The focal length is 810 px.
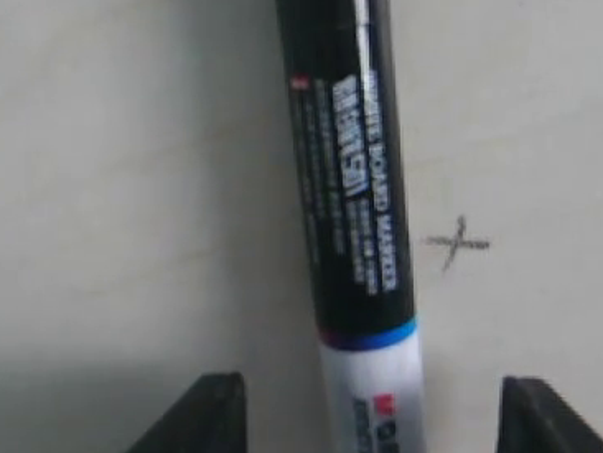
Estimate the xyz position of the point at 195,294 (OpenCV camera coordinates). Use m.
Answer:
(-0.017, 0.011, 0.130)

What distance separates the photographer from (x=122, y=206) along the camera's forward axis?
0.126 meters

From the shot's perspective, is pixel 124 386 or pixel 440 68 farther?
pixel 124 386

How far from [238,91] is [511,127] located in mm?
40

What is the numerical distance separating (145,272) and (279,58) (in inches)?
1.56

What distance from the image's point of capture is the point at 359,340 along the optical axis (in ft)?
0.364

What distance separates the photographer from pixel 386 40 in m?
0.102

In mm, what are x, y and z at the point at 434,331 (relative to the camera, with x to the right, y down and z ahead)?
(21, 17, 128)

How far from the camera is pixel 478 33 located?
113 millimetres

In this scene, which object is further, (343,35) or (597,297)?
(597,297)

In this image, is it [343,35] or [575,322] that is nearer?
[343,35]

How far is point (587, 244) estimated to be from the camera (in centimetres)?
12.2

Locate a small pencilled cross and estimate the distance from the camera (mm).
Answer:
(460, 244), 123 mm

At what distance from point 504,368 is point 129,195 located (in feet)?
0.214

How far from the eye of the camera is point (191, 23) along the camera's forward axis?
0.380 feet

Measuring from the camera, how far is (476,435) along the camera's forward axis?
0.134 m

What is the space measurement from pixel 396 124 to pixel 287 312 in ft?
0.127

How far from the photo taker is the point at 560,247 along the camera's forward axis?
12.2 centimetres
